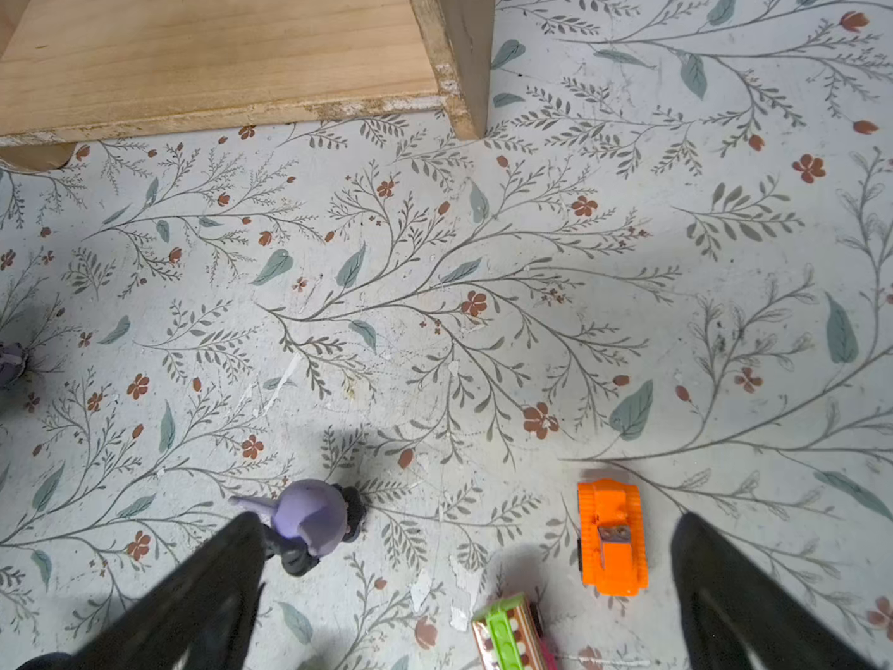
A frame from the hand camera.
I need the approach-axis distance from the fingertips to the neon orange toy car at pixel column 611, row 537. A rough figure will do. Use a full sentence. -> Ignoring sideways offset, the neon orange toy car at pixel column 611, row 537 is ahead of the fingertips along the approach axis by 0.06 meters.
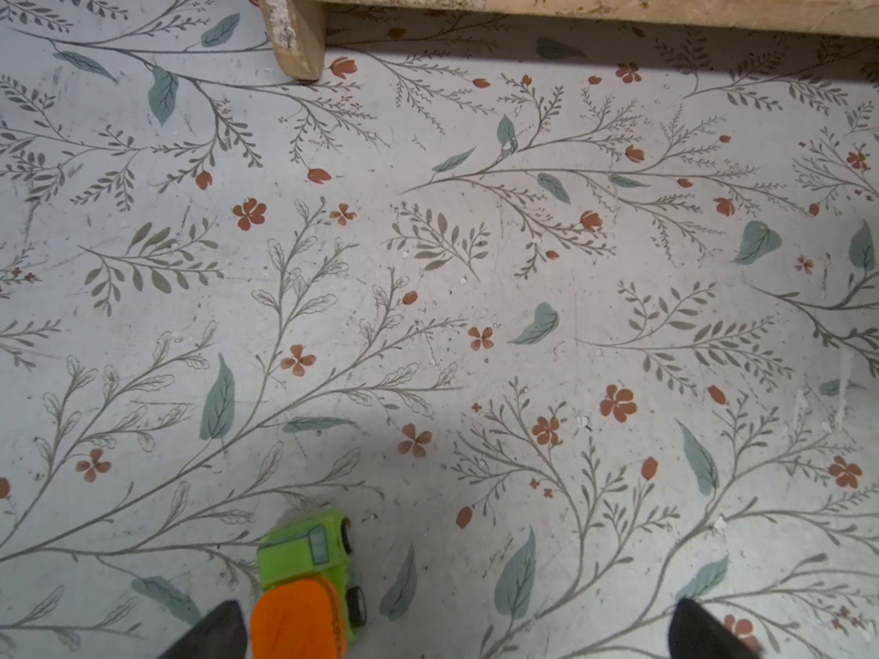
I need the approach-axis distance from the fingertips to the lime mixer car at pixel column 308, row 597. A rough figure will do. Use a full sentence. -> Ignoring sideways offset, the lime mixer car at pixel column 308, row 597 is ahead of the fingertips along the approach axis by 0.03 meters.
